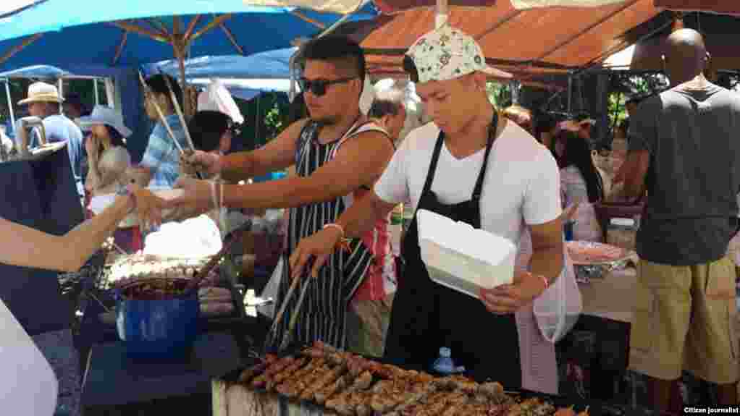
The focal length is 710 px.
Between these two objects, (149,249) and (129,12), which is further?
(149,249)

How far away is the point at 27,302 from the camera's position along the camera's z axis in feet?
12.3

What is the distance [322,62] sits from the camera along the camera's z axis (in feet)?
8.83

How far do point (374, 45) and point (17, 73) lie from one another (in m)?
5.51

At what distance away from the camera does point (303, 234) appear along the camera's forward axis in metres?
2.89

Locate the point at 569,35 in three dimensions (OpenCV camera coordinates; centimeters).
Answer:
(222, -192, 788)

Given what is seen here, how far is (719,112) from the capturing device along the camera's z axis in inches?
134

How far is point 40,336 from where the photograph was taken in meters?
3.94

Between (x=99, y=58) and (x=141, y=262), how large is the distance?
9.78 ft

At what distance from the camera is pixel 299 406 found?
1933 mm

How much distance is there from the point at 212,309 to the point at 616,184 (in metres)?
2.19

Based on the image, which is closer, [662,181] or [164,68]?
[662,181]

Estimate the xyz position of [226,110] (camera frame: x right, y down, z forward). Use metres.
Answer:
(-1.24, -0.85, 6.12)

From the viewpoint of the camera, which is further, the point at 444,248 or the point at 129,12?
the point at 129,12

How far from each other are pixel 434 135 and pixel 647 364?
193 cm

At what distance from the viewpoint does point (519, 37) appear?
7667mm

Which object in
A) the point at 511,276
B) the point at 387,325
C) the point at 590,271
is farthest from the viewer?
the point at 590,271

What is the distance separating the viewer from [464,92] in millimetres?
2275

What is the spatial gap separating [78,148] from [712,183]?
614 cm

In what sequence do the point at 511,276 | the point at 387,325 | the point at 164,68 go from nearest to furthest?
1. the point at 511,276
2. the point at 387,325
3. the point at 164,68

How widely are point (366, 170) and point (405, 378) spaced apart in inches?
34.5

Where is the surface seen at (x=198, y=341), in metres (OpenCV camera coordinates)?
(-0.66, 0.52, 2.74)

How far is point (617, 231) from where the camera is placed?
4535mm
